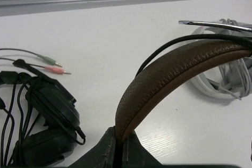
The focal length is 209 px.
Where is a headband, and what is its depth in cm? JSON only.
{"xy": [172, 68], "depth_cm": 10.1}
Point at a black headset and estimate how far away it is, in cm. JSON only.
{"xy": [54, 101], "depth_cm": 29.8}
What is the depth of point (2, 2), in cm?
41.4
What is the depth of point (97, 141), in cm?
36.9
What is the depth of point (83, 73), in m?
0.401
